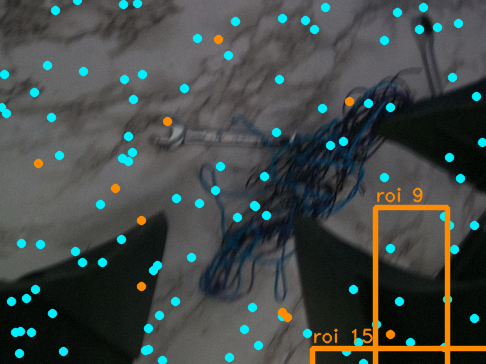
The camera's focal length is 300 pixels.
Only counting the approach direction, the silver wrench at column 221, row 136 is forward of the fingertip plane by 10 centimetres.
